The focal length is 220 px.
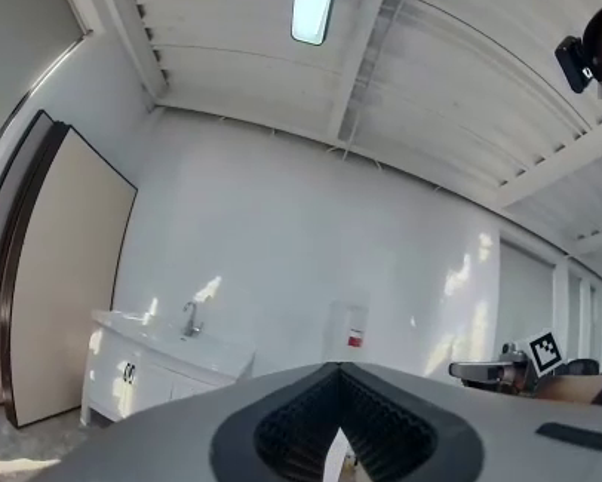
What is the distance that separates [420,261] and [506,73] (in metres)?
1.678

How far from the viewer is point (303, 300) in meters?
1.740

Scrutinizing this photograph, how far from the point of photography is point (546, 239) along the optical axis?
2046 mm

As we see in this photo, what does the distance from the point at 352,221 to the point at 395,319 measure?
0.939 meters

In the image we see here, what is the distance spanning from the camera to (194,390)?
3.612ft

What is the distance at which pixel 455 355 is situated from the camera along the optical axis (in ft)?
5.374

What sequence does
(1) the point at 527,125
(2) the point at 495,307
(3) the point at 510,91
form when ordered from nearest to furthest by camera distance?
(3) the point at 510,91, (1) the point at 527,125, (2) the point at 495,307

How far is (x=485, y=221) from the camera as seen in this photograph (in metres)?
2.077

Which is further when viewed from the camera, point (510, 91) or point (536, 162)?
point (536, 162)

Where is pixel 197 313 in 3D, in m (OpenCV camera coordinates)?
(-0.818, 0.555, 1.669)

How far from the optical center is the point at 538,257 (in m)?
2.165

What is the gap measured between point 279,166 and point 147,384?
1958 mm

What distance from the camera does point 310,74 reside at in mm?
1628

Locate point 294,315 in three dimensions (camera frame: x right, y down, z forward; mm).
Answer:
(-61, 577, 1704)

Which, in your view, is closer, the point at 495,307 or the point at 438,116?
the point at 438,116

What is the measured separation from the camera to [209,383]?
1123 mm

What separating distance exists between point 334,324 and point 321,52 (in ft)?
6.400

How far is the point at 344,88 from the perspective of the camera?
1.447 m

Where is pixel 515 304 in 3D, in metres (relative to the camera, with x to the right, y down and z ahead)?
(2.572, 0.755, 1.926)

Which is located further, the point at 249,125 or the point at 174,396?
the point at 249,125

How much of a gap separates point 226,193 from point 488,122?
91.20 inches

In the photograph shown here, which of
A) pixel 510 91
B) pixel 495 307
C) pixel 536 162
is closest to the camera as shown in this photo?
pixel 510 91

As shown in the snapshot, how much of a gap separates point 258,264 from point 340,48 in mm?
1744
